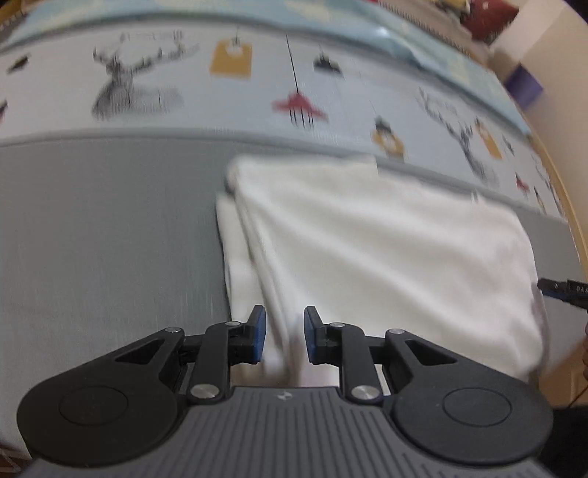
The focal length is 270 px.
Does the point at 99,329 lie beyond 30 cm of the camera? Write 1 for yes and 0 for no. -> 0
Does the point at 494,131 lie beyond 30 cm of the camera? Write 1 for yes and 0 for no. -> 1
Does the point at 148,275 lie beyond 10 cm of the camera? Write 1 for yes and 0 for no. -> 1
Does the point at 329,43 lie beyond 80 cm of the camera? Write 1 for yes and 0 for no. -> 0
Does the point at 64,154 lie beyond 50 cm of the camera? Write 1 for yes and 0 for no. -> 0
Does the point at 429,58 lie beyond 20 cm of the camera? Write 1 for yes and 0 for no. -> 1
